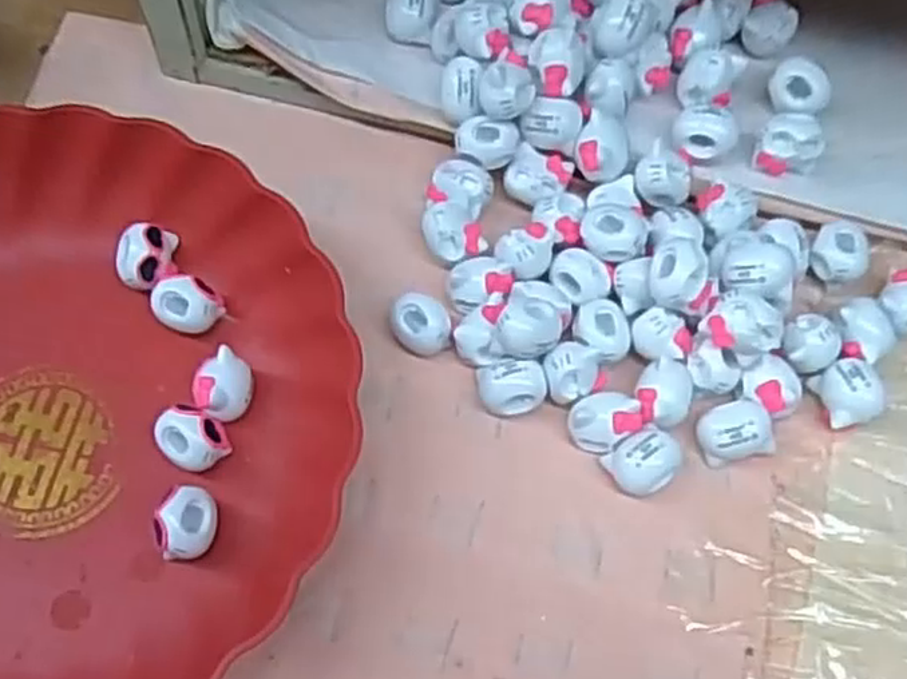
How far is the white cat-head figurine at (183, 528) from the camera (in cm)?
32.5
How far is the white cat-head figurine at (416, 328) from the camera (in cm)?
35.7
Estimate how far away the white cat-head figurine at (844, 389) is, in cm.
34.1
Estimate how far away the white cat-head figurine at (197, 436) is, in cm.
33.7
